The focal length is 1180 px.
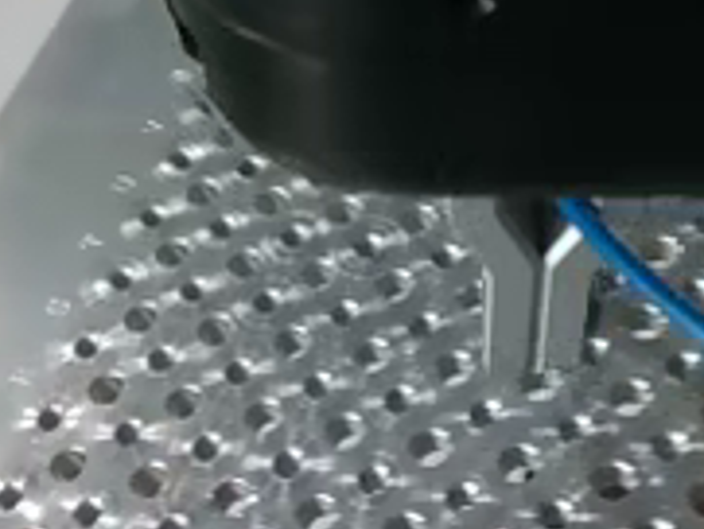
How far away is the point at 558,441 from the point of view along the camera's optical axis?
24.9 centimetres

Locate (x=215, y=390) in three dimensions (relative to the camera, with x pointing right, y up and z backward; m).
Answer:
(-0.031, -0.029, -0.276)

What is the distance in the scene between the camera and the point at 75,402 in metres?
0.283

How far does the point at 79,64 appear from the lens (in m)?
0.355

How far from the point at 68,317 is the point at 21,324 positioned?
0.012 metres

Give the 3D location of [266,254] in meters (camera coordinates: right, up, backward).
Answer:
(-0.021, 0.002, -0.297)

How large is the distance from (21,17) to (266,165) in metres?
0.131

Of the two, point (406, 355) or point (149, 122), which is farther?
point (149, 122)

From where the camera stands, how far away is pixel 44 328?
29.9cm

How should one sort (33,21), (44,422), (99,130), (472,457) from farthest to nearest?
(33,21) > (99,130) > (44,422) > (472,457)

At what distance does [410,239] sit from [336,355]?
3.6 centimetres

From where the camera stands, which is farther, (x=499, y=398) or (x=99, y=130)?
(x=99, y=130)

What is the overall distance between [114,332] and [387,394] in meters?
0.072

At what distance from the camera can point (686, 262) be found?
0.880 ft

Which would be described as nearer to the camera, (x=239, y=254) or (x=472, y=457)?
(x=472, y=457)

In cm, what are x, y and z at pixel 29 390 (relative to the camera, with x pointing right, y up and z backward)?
(-7.6, -3.0, -28.8)

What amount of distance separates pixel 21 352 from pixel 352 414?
0.286 ft

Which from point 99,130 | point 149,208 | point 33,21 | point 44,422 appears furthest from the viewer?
point 33,21

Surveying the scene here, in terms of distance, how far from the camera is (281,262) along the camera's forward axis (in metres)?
0.294

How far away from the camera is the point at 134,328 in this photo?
0.294m

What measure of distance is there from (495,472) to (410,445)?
20mm

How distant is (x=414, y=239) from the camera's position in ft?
0.950

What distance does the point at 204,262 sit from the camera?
300mm
